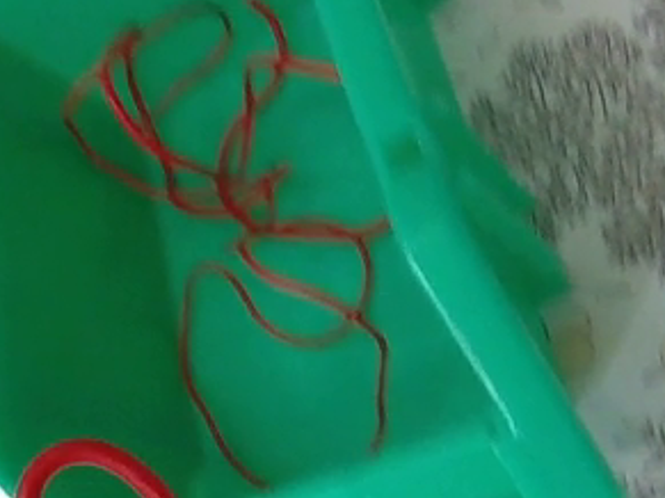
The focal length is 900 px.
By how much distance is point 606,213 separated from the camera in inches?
8.26

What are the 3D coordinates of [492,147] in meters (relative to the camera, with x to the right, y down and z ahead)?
(0.039, -0.024, 0.230)

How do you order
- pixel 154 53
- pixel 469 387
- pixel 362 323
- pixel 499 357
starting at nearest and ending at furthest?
pixel 499 357 → pixel 469 387 → pixel 362 323 → pixel 154 53

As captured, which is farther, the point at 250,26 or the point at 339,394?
the point at 250,26

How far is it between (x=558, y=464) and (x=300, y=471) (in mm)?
84

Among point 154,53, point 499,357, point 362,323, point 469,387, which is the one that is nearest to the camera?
point 499,357

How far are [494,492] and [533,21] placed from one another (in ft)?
0.406

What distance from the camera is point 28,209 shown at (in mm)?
229

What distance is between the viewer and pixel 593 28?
22.6cm

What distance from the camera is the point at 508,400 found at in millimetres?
151

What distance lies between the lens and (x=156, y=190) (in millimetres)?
280

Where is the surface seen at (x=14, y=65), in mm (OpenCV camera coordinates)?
(-89, -52, 250)

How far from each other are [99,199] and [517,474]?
151mm

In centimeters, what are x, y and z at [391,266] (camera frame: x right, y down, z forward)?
(1.5, 0.5, 23.0)

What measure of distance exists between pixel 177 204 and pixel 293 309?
5.8 centimetres

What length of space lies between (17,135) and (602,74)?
14.9 centimetres

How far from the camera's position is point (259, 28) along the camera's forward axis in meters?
0.269

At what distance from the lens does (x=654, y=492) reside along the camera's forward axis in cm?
18.5

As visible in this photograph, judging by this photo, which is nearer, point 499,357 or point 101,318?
point 499,357

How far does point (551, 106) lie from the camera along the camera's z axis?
0.225 m

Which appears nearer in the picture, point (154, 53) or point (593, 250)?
point (593, 250)

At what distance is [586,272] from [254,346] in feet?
0.291

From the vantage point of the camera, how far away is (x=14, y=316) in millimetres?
206
